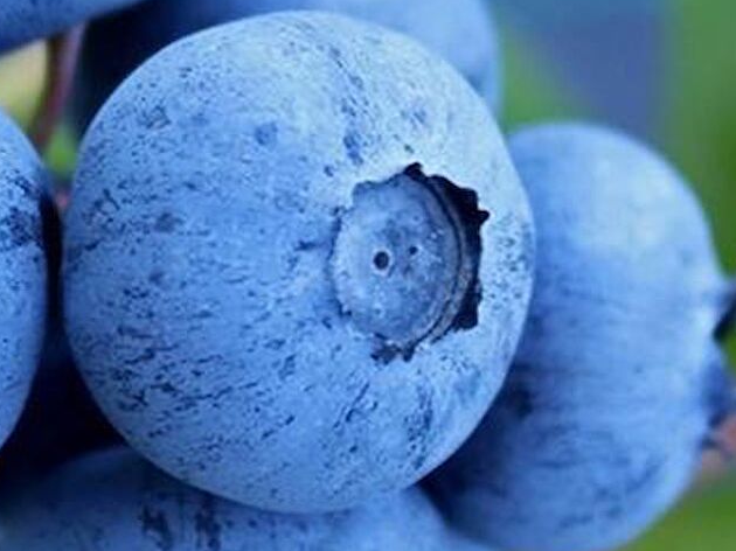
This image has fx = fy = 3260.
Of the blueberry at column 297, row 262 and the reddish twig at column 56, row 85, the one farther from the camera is the reddish twig.
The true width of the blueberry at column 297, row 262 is 0.015 m.
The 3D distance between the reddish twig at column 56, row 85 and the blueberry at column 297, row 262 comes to 0.023 m.
